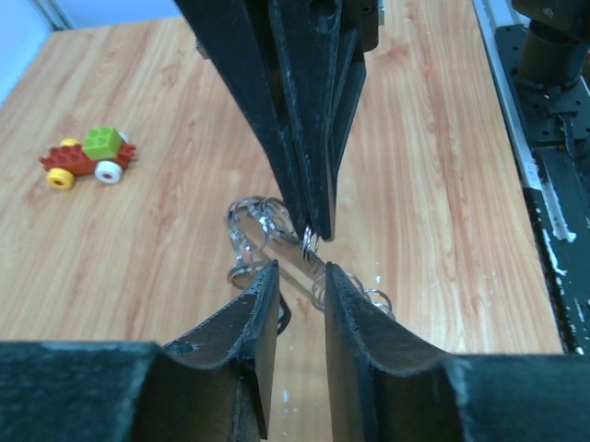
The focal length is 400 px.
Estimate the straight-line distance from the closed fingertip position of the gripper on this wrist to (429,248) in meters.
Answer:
0.243

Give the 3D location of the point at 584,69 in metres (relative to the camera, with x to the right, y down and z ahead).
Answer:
(0.327, -0.172, 0.440)

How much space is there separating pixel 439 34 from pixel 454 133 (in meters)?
0.183

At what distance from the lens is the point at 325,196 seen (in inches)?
5.54

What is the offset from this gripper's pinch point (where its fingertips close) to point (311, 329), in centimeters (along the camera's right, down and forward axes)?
(1.1, 7.4, 19.2)

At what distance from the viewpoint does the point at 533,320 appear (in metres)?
0.310

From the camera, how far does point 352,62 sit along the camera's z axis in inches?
6.52

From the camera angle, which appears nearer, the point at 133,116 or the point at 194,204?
the point at 194,204

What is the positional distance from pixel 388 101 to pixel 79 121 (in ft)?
1.389

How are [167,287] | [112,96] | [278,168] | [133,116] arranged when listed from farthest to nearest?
[112,96] → [133,116] → [167,287] → [278,168]

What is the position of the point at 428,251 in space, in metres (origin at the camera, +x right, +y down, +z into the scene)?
(0.121, 0.028, 0.359)

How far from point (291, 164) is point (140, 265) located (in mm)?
324

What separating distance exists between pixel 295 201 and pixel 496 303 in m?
0.256

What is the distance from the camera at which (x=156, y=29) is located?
66.3 centimetres

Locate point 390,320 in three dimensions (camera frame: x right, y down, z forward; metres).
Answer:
(0.022, 0.023, 0.093)

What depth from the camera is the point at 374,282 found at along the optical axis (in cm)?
35.3

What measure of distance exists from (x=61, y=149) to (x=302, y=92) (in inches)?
18.37

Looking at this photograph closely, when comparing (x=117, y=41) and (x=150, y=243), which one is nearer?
(x=150, y=243)

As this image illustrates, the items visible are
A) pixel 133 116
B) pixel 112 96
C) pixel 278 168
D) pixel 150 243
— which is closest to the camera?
pixel 278 168

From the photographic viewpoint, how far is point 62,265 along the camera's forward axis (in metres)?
0.430

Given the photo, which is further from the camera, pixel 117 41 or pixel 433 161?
pixel 117 41

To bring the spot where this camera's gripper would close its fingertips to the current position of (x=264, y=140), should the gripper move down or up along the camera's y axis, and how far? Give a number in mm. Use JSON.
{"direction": "up", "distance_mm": 45}

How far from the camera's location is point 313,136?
12.9cm

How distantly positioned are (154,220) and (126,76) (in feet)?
0.948

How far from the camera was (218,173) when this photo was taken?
1.509 feet

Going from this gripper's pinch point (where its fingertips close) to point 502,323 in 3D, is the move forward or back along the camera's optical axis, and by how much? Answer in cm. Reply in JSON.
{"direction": "forward", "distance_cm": 16.4}

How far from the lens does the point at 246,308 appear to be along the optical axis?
0.099m
